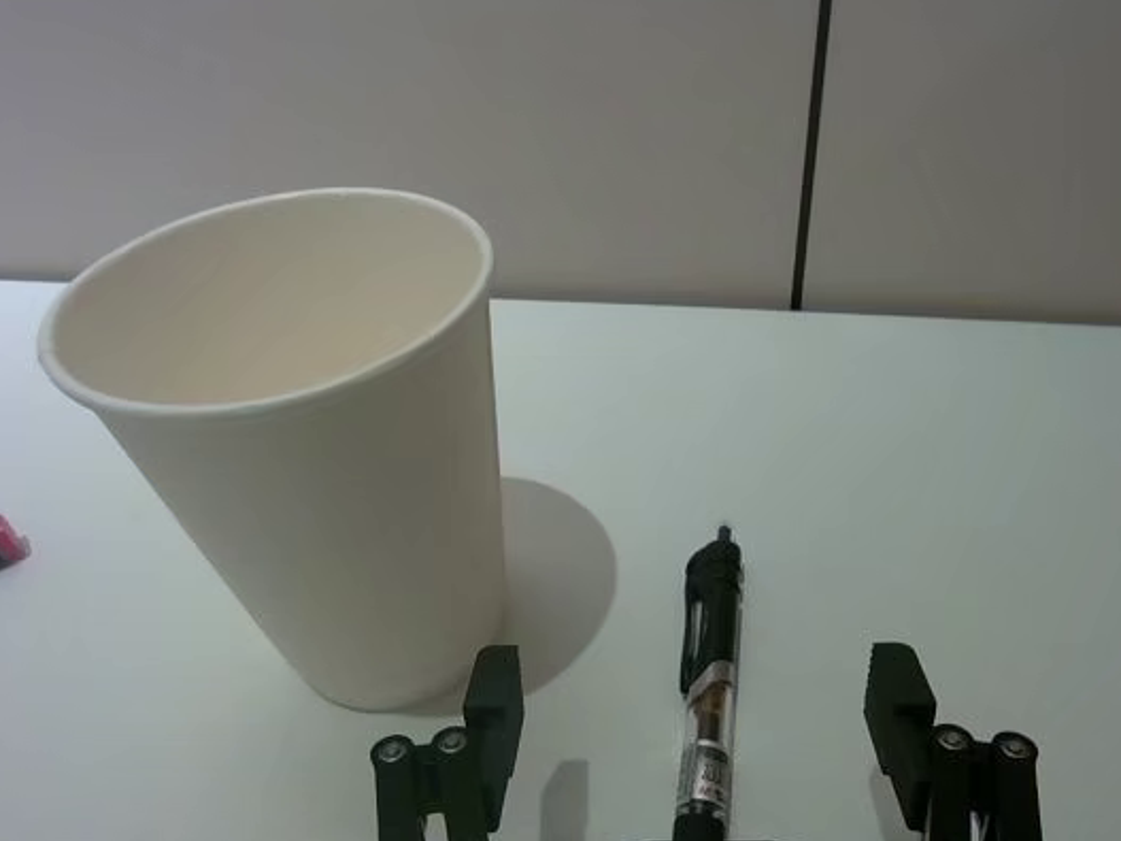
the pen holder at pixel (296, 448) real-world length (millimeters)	118
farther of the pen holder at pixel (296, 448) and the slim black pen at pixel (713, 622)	slim black pen
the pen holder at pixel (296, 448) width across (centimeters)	7.8
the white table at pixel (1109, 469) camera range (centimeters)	28.5
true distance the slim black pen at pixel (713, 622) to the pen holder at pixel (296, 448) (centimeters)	12.3
